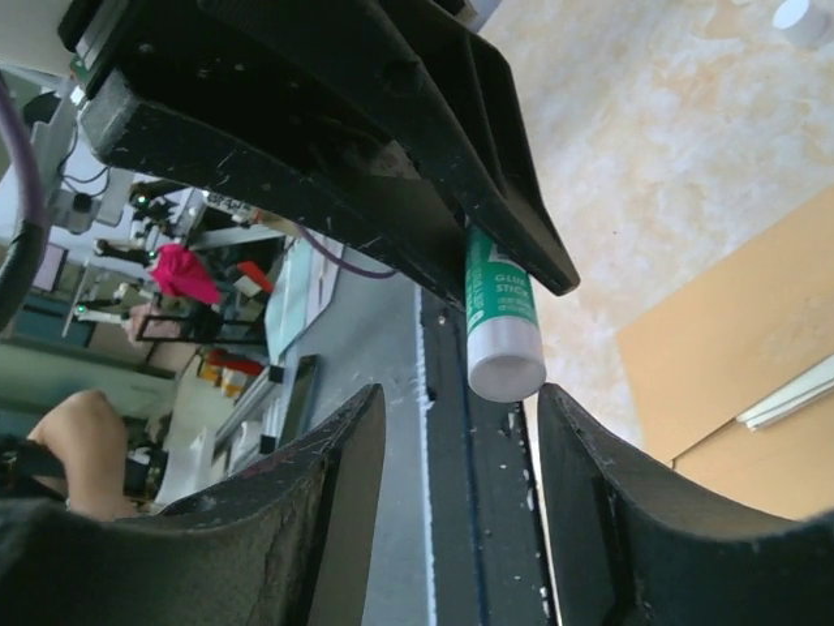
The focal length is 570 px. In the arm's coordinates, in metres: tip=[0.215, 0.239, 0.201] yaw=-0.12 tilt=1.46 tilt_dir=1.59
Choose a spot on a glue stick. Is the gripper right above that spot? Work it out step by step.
Glue stick: at (502, 318)
Where the gripper would land: (791, 493)
Error right in the image ≈ 0.020 m, after correcting for the viewing angle (in raw pixels, the point is left of the landing spot)
Error up in the image ≈ 0.013 m
Image right, in the arm's axes = (cos(yaw), sin(yaw)) = (cos(-0.12), sin(-0.12)) = (0.993, -0.120)
Image up, in the arm's axes = (-sin(yaw), cos(yaw)) = (0.120, 0.993)
Move = error right * image right + error up * image up = 0.020 * (0.993, -0.120) + 0.013 * (0.120, 0.993) = (0.021, 0.011) m
Target = tip + move = (0.215, 0.239) + (0.021, 0.011) = (0.236, 0.250) m
Length of the move = sqrt(0.021^2 + 0.011^2) = 0.024 m
Lined up (within 0.02 m)? 0.024 >= 0.02, so no
